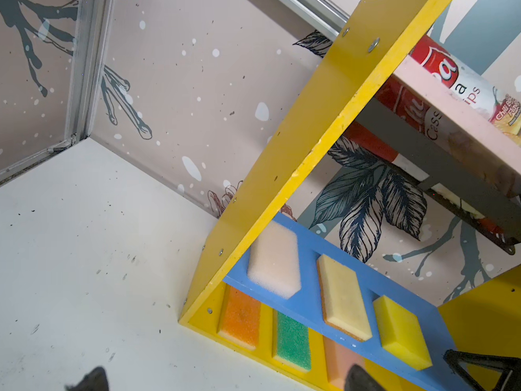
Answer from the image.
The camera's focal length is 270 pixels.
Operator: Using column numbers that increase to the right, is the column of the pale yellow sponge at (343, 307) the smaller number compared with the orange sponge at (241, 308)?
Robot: no
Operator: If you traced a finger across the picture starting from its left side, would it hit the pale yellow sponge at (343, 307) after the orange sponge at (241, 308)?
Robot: yes
